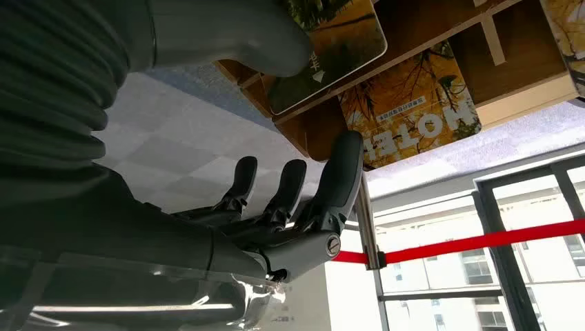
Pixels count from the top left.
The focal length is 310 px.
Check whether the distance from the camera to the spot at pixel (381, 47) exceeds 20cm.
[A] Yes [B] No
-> B
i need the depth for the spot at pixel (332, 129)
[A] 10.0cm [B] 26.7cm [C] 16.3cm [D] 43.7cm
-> C
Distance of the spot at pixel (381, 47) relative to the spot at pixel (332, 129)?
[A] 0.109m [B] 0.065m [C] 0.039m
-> B
